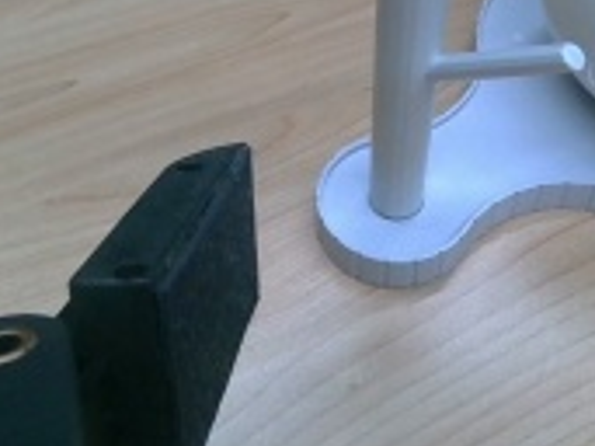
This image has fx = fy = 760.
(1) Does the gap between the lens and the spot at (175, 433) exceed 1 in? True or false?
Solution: True
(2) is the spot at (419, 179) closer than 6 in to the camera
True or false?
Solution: False
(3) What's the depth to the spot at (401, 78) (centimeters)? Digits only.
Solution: 21.6
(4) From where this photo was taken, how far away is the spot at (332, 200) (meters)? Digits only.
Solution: 0.274
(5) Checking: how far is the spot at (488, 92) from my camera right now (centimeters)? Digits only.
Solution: 30.1
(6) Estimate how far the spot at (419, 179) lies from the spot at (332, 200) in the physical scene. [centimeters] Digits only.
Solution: 3.4
